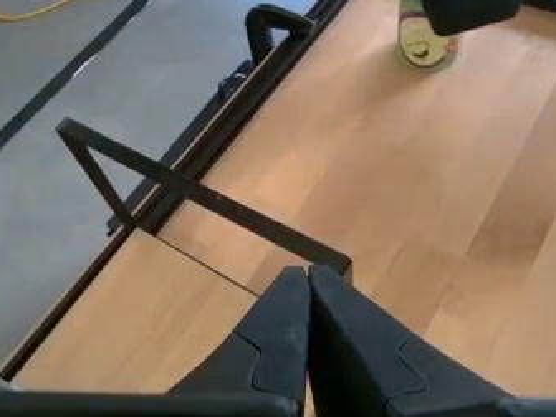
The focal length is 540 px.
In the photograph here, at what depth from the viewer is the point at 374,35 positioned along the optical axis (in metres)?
0.589

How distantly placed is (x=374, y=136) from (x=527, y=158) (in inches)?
5.31

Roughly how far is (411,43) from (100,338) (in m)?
0.393

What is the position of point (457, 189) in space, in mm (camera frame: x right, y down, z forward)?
(157, -17, 476)

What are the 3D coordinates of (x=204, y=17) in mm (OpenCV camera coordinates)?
(-278, -720, 1989)

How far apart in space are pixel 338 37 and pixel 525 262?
31.1cm

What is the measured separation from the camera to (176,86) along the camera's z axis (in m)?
1.808

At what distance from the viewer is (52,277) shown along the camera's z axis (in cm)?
146.1

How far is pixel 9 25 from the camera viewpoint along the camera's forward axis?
2.116 m

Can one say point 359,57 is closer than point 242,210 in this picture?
No

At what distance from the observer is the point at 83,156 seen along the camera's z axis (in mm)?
347

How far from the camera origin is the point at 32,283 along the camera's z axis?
1.457m

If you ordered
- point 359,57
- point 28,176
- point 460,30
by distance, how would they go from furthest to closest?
point 28,176, point 359,57, point 460,30

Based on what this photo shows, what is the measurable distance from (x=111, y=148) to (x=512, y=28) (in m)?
0.456

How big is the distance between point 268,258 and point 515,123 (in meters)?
0.262

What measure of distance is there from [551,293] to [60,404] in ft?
1.466

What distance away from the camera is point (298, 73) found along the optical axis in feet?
1.879

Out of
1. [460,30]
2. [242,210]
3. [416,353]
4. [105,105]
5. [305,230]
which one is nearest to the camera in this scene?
[416,353]

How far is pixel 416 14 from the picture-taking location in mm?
500

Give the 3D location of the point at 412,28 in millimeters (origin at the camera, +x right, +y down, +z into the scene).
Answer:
(129, -172, 515)

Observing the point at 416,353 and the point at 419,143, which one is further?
the point at 419,143

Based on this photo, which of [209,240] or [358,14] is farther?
[358,14]

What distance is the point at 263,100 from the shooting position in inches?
21.93
